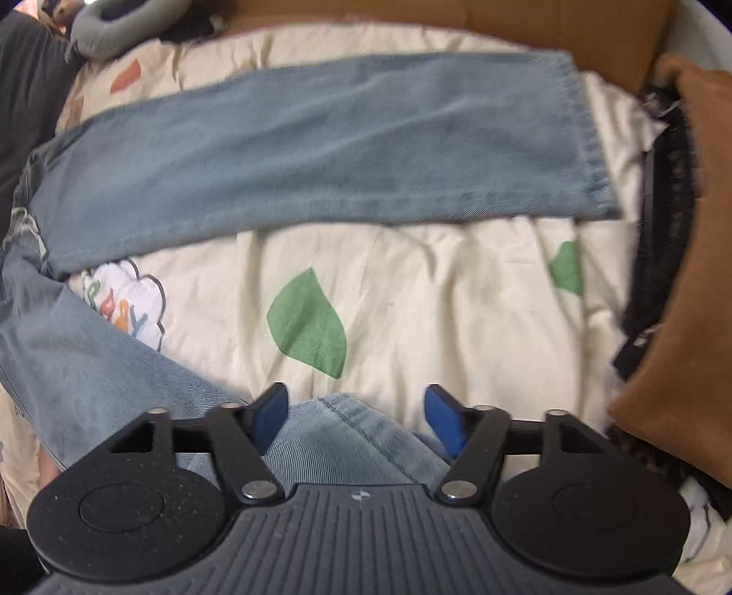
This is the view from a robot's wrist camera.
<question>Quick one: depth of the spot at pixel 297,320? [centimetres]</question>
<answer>About 27.3 centimetres.</answer>
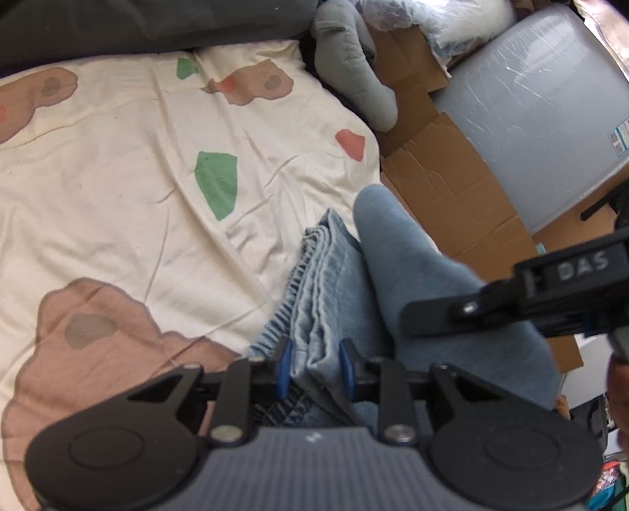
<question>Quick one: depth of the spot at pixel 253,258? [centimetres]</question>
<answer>About 24.6 centimetres.</answer>
